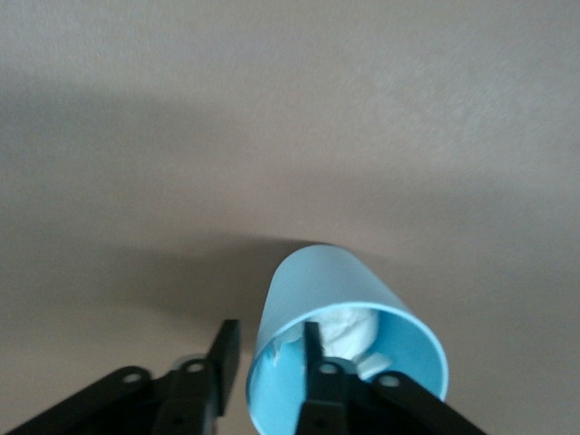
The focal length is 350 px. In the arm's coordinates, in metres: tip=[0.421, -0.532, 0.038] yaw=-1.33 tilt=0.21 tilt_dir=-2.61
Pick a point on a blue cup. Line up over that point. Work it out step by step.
Blue cup: at (321, 280)
Spot straight below the gripper: (270, 354)
Error right in the image ≈ 0.022 m
Error up in the image ≈ 0.041 m
Image right, in the arm's axes = (cos(yaw), sin(yaw)) = (cos(-1.33), sin(-1.33)) = (0.238, -0.971)
Image up, in the arm's axes = (-sin(yaw), cos(yaw)) = (0.971, 0.238)
Move = error right × image right + error up × image up = 0.022 × (0.238, -0.971) + 0.041 × (0.971, 0.238) = (0.045, -0.012) m
Target = tip + move = (0.421, -0.532) + (0.045, -0.012) = (0.466, -0.544) m
Distance to move = √(0.045² + (-0.012)²) = 0.047 m
Lined up already (within 0.02 m)? 0.047 ≥ 0.02, so no
